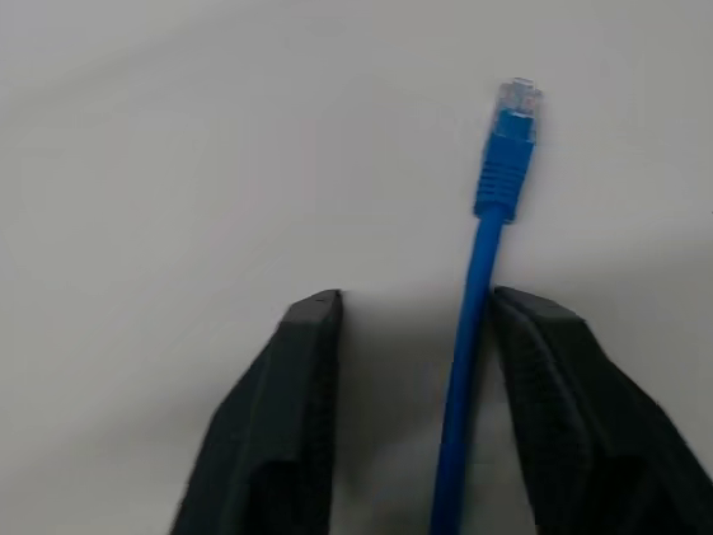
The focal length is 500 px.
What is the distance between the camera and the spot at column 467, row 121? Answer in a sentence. The depth is 115 mm.
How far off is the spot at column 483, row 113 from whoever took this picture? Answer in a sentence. I'd estimate 115 mm.
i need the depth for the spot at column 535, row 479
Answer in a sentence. I'd estimate 77 mm.
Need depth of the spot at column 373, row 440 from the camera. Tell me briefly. Close to 91 mm.
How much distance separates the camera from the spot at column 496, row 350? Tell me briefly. 96 mm from the camera.
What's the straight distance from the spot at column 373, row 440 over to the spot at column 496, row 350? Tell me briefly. Roughly 29 mm in a straight line.
